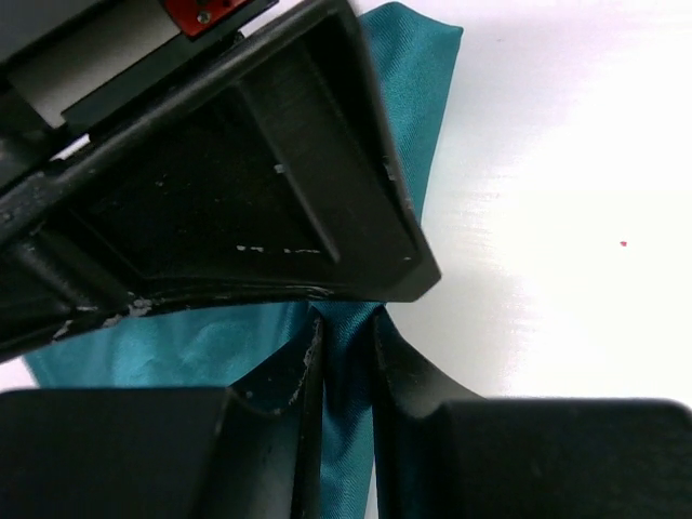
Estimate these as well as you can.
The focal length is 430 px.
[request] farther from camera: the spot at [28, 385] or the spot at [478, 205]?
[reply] the spot at [28, 385]
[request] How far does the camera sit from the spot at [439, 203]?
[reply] roughly 0.149 m
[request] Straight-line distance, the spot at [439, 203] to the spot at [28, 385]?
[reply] roughly 0.215 m
